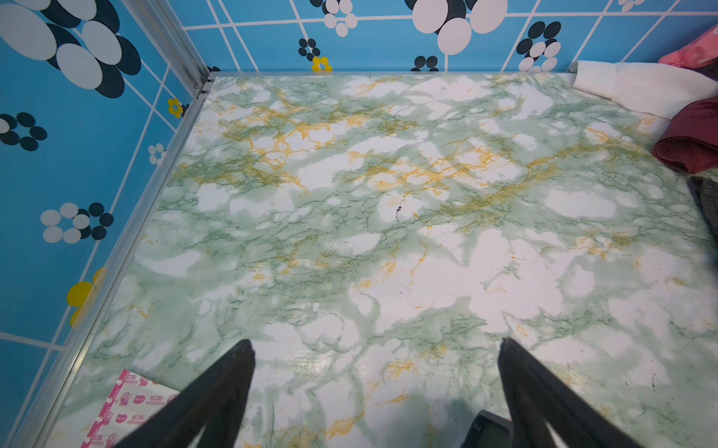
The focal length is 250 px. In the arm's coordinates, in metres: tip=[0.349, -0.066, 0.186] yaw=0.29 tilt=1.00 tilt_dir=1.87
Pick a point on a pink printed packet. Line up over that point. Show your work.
Pink printed packet: pixel (128, 411)
Where the gripper would land: (371, 362)
Gap right in the image ~ -0.224 m
Gap up in the image ~ -0.036 m
Image right, in the arm's axes = (cos(yaw), sin(yaw)) = (cos(0.29), sin(0.29)) = (0.958, 0.286)
Image up, in the arm's axes = (-sin(yaw), cos(yaw)) = (-0.286, 0.958)
Move = gap right * image right + gap up * image up = -0.224 * (0.958, 0.286) + (-0.036) * (-0.286, 0.958) = (-0.204, -0.099) m
New position = tip + move = (0.349, -0.066) + (-0.204, -0.099) = (0.145, -0.165) m
Distance to move = sqrt((-0.204)**2 + (-0.099)**2) = 0.227 m
Lined up before moving (within 0.02 m)? 0.227 >= 0.02, so no
